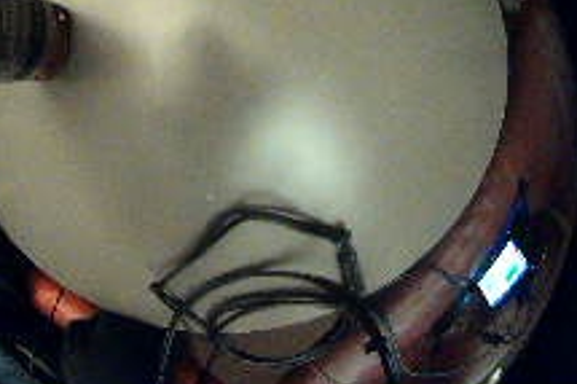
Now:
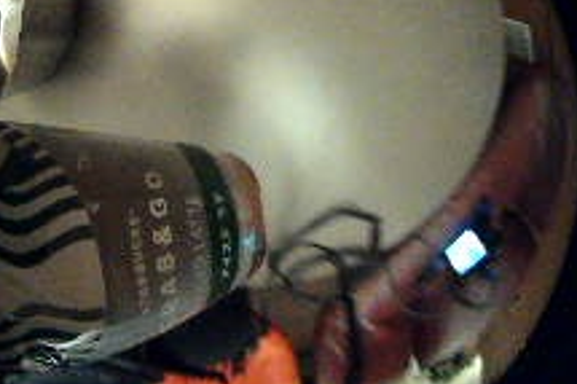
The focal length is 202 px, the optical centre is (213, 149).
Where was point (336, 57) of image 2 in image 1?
out of view
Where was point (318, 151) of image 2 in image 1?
[163, 100]
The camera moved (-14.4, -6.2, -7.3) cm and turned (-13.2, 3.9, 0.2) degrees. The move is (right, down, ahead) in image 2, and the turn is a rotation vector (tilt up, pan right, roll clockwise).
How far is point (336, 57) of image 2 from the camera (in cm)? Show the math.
In image 1: out of view, so can't triangulate
Depth ≈ 14.2 cm
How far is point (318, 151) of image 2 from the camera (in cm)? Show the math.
In image 1: (163, 100)
Lens distortion: too large to triangulate
Depth ≈ 18.7 cm
